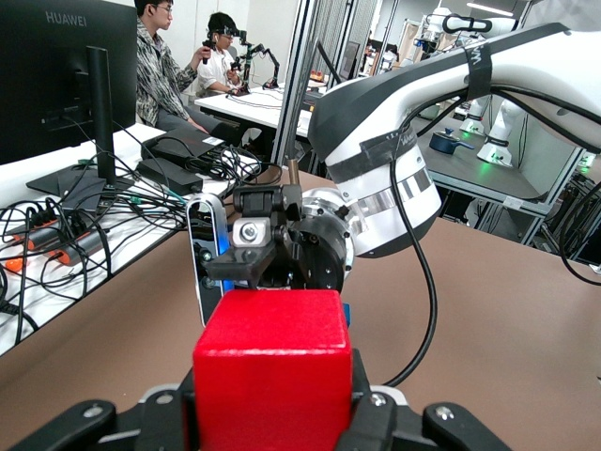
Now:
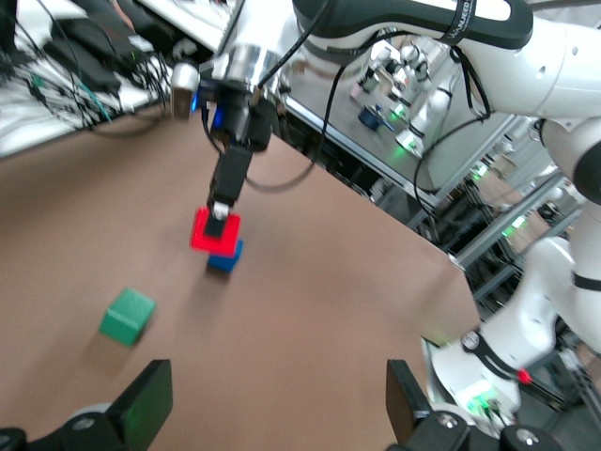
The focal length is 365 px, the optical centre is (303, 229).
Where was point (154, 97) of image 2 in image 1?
[232, 183]
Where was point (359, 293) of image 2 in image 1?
[495, 336]
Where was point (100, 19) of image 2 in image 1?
[177, 133]
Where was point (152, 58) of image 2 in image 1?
[225, 152]
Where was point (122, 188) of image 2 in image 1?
hidden
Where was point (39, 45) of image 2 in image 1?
[134, 169]
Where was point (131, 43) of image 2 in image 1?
[206, 144]
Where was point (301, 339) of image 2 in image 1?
hidden
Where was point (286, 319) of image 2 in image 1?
[420, 385]
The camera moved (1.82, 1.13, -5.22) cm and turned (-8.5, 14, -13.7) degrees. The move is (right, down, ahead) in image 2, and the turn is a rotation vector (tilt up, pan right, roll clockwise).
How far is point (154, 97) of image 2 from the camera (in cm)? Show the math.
In image 1: (232, 183)
Lens distortion: small
With the camera's turn undone = (232, 183) rotated by (8.5, -14, 13.7) degrees = (151, 92)
Parallax in y = 92 − 97 = -5 px, too small to triangulate
Estimated depth ≈ 109.3 cm
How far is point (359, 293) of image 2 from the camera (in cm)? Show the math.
In image 1: (495, 336)
Lens distortion: small
With the camera's turn undone = (495, 336) rotated by (8.5, -14, 13.7) degrees = (368, 301)
Parallax in x = 368 − 359 = 9 px, too small to triangulate
Estimated depth ≈ 93.3 cm
